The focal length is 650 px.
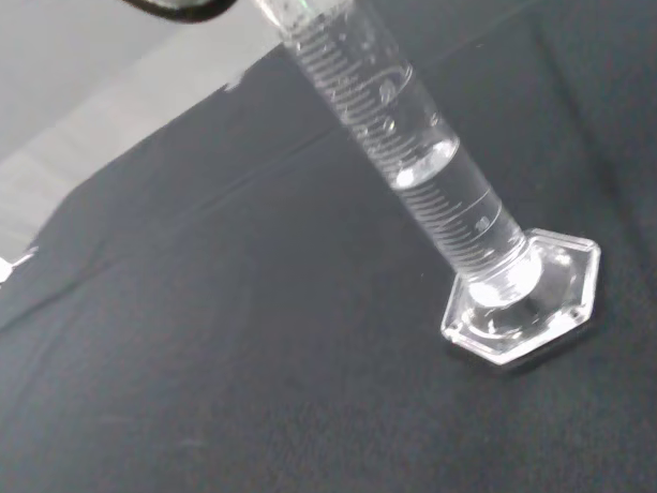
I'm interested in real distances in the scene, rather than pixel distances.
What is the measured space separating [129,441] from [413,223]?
0.191 m

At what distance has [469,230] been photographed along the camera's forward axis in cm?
21.8

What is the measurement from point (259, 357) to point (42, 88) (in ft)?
5.729

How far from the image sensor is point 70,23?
1692 mm

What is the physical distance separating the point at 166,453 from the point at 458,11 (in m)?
0.386

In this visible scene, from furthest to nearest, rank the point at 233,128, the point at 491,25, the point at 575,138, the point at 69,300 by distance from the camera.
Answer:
1. the point at 233,128
2. the point at 69,300
3. the point at 491,25
4. the point at 575,138

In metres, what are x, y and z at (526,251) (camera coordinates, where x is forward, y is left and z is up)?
(0.233, -0.070, -0.002)

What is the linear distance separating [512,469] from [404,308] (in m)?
0.100

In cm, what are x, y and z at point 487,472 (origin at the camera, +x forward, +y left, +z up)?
(20.4, -4.9, -7.0)

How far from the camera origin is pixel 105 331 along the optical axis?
0.491m

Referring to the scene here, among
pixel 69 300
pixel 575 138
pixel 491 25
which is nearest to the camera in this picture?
pixel 575 138

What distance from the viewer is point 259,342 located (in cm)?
34.2

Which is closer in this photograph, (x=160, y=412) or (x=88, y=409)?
(x=160, y=412)

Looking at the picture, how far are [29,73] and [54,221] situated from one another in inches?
43.36

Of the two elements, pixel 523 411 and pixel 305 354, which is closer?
pixel 523 411

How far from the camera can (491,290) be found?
23.3 cm

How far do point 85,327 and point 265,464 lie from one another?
302mm

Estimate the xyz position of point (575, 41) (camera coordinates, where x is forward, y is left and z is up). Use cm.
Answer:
(36.5, -13.6, 11.4)

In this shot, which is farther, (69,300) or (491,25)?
(69,300)

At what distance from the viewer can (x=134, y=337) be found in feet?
1.472

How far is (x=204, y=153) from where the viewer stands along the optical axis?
66.9cm

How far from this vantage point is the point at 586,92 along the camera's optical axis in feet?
1.056

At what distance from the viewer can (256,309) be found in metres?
0.371
